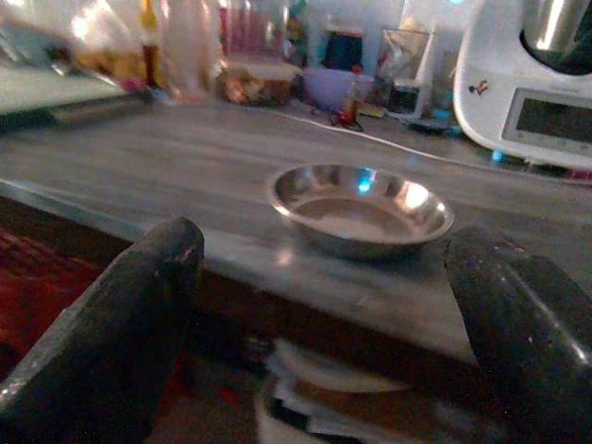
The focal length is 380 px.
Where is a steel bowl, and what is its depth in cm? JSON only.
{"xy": [359, 206], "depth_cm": 29.7}
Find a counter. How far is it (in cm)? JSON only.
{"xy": [185, 157], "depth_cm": 38.5}
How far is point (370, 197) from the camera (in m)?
0.309
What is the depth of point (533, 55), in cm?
49.9
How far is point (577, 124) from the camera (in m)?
0.468
